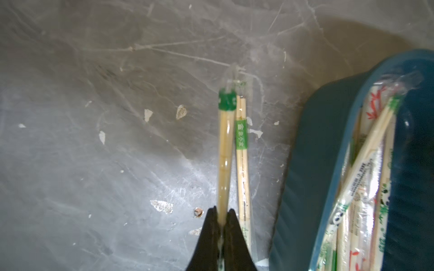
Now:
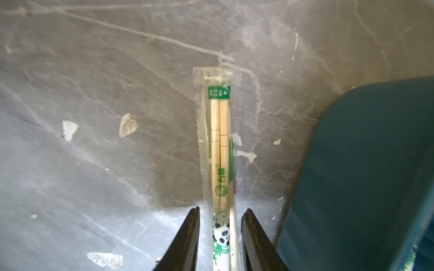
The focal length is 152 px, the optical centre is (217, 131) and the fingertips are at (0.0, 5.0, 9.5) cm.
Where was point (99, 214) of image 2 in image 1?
[160, 172]
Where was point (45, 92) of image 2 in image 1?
[137, 92]
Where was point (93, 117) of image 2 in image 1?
[162, 107]
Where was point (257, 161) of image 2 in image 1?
[263, 136]
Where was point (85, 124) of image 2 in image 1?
[156, 111]
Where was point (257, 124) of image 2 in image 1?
[262, 110]
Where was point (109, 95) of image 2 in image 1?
[171, 93]
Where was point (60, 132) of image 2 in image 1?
[143, 116]
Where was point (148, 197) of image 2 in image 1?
[191, 161]
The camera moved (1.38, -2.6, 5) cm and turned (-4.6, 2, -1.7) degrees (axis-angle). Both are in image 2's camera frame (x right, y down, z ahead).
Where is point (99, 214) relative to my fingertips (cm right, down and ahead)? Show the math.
Same point in image 1: (160, 172)
Lens distortion: small
Corrected for the turn = (160, 172) rotated by (4.6, -2, 1.7) degrees = (154, 158)
Disparity in y = 158 - 214 = -56 px
Pixels from centre = 158 - 131 = 27 px
Depth = (focal length · move down - pixels from centre · move ahead) / disparity = (152 · (-2.6) - 27 · 5) / (-56) = (-395.2 - 135) / (-56) = -530.2 / (-56) = 9.5 cm
Right of the camera ≈ -7.4 cm
Down from the camera ≈ 4.9 cm
Offset = (right, down, depth) - fingertips = (-7.4, 4.9, 9.5) - (0.0, 5.0, 9.5) = (-7.4, -0.1, 0.0) cm
Between the fingers? no
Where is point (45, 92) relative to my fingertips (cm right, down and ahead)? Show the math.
Same point in image 1: (137, 92)
Lens distortion: small
Corrected for the turn = (137, 92) rotated by (4.6, -2, 1.7) degrees = (129, 75)
Disparity in x = 129 - 45 = 84 px
Pixels from centre = 129 - 217 = -88 px
Depth = (focal length · move right - pixels from centre · move ahead) / disparity = (152 · 1.38 - (-88) · 5) / 84 = (209.76 - (-440)) / 84 = 649.76 / 84 = 7.7 cm
Right of the camera = (x - centre x) · depth / focal length = (45 - 217) · 7.7 / 152 = -8.7 cm
Down from the camera = (y - centre y) · depth / focal length = (92 - 131) · 7.7 / 152 = -2.0 cm
Offset = (right, down, depth) - fingertips = (-8.7, -2.0, 7.7) - (0.0, 5.0, 9.5) = (-8.7, -7.0, -1.8) cm
Between the fingers? no
